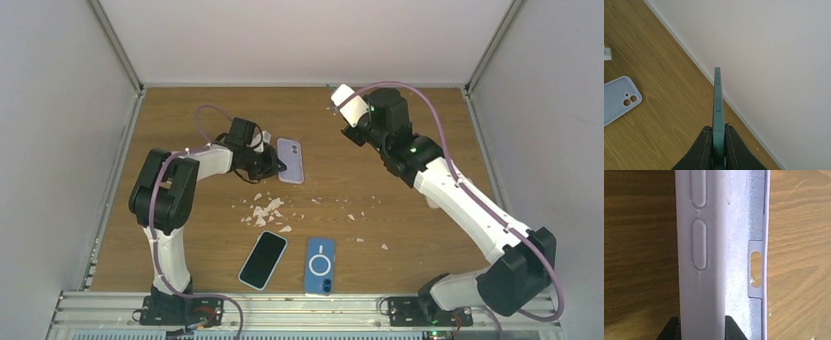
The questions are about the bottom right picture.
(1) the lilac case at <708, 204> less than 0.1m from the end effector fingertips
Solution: Yes
